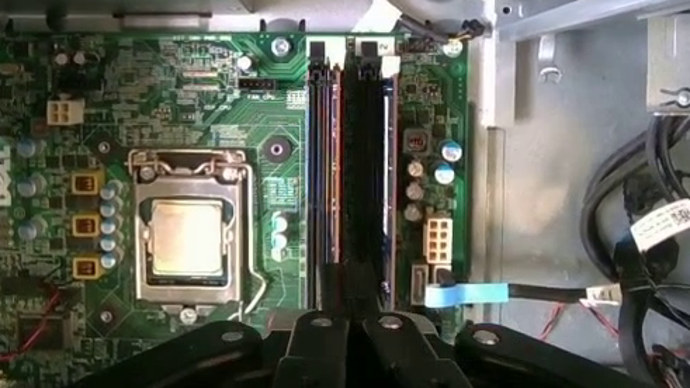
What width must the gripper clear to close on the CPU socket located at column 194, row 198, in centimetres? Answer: 4.7 centimetres
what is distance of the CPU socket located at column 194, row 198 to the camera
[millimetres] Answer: 235 millimetres
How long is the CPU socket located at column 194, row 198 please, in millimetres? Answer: 67 millimetres
